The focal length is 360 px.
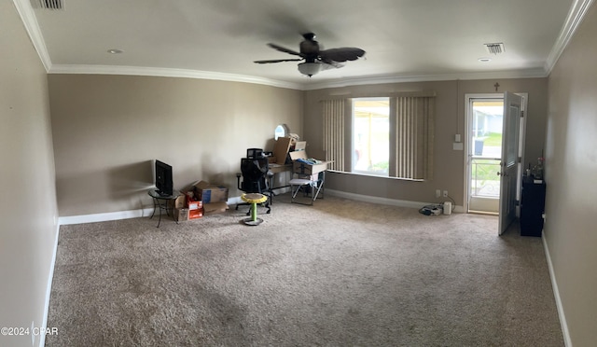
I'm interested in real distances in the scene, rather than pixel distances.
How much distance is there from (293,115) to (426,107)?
8.96 feet

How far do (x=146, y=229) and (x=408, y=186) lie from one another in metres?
4.34

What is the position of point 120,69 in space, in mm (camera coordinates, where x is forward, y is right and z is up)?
(5297, -2614, 1530)

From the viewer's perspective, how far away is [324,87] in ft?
24.0

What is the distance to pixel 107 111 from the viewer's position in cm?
534

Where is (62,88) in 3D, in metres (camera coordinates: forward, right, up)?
(5.04, -3.31, 1.20)

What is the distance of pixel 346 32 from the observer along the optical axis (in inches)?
132

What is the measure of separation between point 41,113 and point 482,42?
15.3 ft

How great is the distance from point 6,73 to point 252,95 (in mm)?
4922

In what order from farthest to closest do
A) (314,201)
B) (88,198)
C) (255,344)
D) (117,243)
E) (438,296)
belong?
(314,201) → (88,198) → (117,243) → (438,296) → (255,344)

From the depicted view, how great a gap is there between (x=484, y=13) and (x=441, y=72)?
303 cm

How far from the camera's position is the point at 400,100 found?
20.6ft

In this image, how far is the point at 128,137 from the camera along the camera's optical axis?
552 centimetres

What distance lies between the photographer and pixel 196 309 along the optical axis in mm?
2896

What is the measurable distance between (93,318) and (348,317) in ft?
6.39

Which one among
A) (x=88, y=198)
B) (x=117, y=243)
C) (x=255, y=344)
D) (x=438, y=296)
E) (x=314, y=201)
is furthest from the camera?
(x=314, y=201)

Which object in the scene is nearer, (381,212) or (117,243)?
(117,243)

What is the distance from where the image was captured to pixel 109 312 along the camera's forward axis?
285 cm

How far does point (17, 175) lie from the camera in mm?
2123

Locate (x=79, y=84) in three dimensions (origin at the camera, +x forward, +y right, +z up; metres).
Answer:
(5.14, -3.12, 1.27)

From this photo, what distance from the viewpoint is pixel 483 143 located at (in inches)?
237

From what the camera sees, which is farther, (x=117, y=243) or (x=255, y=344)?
(x=117, y=243)

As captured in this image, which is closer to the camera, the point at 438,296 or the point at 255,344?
the point at 255,344
